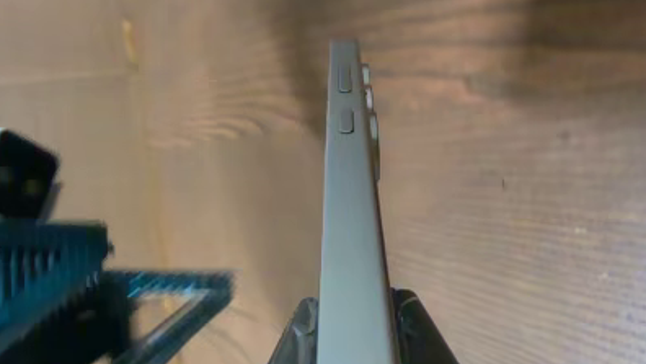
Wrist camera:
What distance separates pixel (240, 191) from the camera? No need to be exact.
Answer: 52 cm.
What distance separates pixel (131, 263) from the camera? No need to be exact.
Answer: 87 cm.
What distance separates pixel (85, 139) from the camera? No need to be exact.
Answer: 84 cm.
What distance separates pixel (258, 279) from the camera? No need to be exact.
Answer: 52 cm.
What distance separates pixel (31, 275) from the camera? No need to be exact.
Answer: 19 cm.
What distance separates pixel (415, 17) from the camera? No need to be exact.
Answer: 25 cm.
